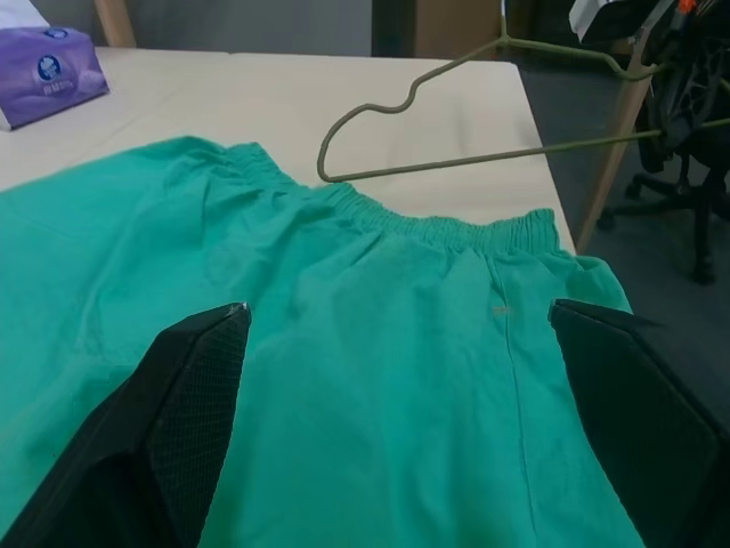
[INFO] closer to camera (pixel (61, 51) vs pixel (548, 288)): Pixel (548, 288).
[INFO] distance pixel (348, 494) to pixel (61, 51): 528 mm.
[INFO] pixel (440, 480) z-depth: 145 mm.
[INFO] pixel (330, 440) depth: 146 mm.
